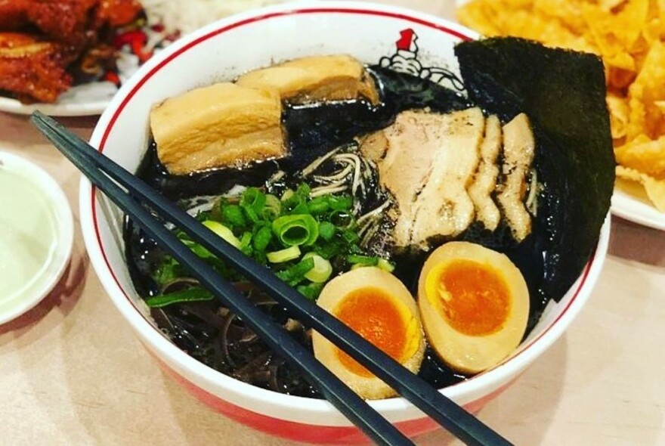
Please tell me the depth of the point at (93, 376) as seen from the camera. Report lengths in mm. Reply in plain English.
That's 452mm.

Could you estimate how far the nori seaweed sheet is from the camera? Report lengths in mm. Reply in plain English.
Looks like 453mm.

What's the distance from my viewpoint to the soft-boiled egg half at (472, 305)? Report lengths in mm. Reply in plain English.
408mm or so.

